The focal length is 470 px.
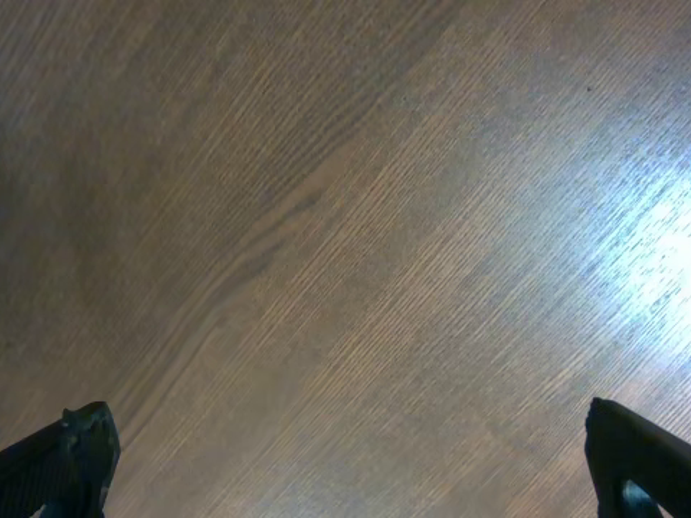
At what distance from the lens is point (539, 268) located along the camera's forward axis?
27.5cm

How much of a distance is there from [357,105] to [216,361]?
0.178 m

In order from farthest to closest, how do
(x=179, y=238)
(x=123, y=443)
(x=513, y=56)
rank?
(x=123, y=443) > (x=179, y=238) > (x=513, y=56)

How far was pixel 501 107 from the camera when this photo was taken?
260 mm

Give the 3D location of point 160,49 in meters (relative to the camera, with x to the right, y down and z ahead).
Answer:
(-0.106, -0.120, 0.264)

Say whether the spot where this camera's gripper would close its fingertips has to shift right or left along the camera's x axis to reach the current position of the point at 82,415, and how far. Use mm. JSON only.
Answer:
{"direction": "left", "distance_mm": 48}

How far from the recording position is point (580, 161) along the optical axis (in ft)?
0.864

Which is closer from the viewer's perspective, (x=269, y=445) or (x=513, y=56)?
(x=513, y=56)

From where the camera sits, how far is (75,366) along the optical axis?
299mm

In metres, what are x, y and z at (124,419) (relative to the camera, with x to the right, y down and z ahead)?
(-0.145, 0.105, 0.303)

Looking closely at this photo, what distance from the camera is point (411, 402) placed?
0.292 metres

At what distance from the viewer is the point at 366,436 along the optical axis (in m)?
0.298

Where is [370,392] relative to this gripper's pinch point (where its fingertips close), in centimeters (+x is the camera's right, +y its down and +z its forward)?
(1.7, 4.9, 19.8)

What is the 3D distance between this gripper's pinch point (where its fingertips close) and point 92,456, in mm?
48

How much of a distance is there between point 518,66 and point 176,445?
0.312m

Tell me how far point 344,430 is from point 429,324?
0.088 metres

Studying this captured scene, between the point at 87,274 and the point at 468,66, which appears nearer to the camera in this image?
the point at 468,66

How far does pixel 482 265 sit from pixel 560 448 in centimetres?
12.9

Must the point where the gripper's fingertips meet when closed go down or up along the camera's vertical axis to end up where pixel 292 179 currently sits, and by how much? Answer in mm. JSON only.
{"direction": "up", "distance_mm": 81}

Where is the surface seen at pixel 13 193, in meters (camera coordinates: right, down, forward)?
(-0.204, -0.040, 0.282)

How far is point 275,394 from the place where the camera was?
296 mm

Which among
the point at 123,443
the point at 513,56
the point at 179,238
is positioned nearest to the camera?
the point at 513,56

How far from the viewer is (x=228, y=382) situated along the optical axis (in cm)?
29.5

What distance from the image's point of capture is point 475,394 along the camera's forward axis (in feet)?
0.951

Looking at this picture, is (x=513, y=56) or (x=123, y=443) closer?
(x=513, y=56)

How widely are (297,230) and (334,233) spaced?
22 mm

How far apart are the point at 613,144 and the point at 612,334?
111mm
